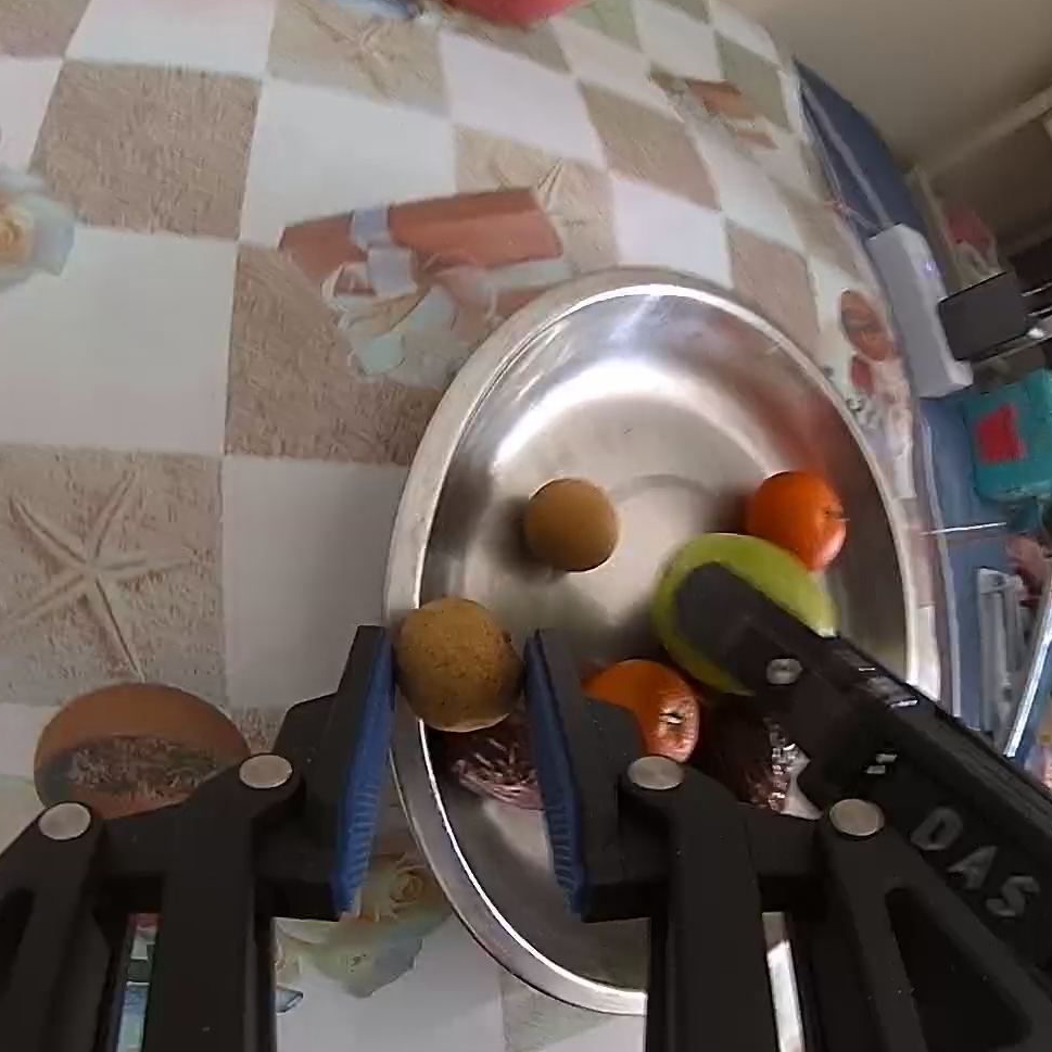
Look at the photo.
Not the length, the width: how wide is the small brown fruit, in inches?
1 inch
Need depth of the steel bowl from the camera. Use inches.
6 inches
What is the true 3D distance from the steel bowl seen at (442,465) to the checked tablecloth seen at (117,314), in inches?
4 inches
